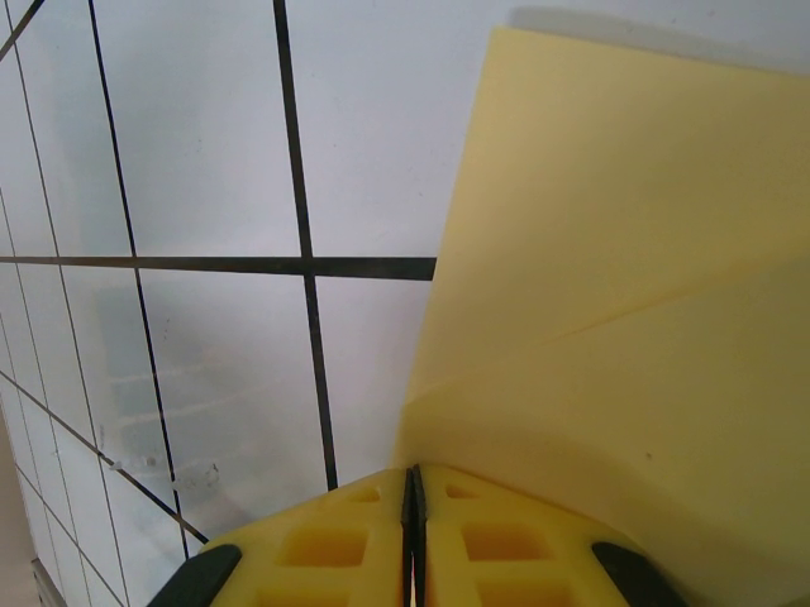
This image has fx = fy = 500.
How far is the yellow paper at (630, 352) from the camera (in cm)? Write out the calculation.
Physical size: about 6.0 cm
Opposite edges: (602, 520), (679, 59)
Size in the image = sqrt((679 - 602)^2 + (520 - 59)^2) = 467 px
Distance = focal length * physical size / size in the image = 500 * 6.0 / 467 = 6.4 cm
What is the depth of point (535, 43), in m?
0.065
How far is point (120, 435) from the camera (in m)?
0.225
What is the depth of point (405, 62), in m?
0.079
